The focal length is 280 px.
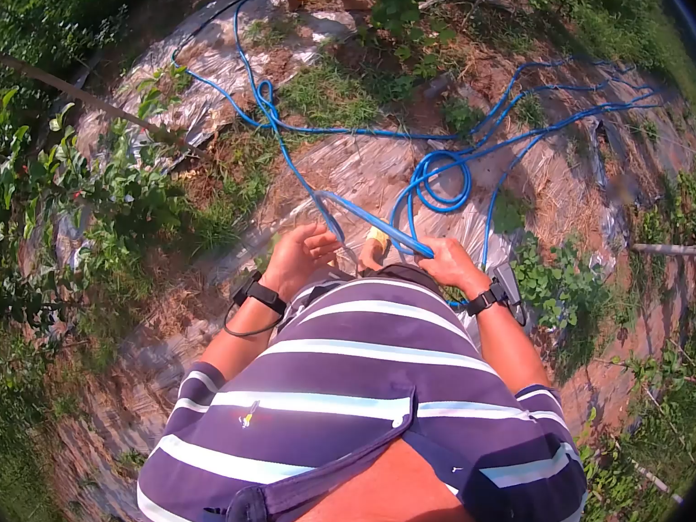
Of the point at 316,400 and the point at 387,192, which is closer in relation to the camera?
the point at 316,400

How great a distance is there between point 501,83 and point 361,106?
94.0 cm

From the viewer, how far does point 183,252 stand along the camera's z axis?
1.26m

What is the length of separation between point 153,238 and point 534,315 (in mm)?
2101

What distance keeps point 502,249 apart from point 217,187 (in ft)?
4.87

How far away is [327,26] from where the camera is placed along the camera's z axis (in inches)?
49.09

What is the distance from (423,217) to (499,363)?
1.04 metres

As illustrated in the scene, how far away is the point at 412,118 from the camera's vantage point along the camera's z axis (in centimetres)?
132.0

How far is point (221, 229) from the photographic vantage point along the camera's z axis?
1252mm

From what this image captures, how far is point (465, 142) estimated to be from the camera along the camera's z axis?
132.1 cm

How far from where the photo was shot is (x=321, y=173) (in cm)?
127.3

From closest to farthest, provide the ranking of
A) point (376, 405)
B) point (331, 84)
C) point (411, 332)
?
point (376, 405)
point (411, 332)
point (331, 84)

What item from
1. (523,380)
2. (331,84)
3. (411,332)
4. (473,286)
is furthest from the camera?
(331,84)

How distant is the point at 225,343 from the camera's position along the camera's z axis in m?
0.39

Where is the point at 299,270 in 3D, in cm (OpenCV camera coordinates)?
(-8.2, 1.7, 47.7)

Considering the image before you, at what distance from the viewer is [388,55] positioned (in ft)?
4.06

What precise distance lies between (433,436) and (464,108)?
1462 mm

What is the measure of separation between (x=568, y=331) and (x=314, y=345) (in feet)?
5.89

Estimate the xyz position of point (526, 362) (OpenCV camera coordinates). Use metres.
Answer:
(0.280, 0.161, 0.354)

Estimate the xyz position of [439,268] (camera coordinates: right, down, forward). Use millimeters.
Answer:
(160, 13, 473)

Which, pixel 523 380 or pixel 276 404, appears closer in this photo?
pixel 276 404

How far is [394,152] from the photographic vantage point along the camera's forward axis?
51.24 inches

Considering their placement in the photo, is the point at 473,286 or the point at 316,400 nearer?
the point at 316,400
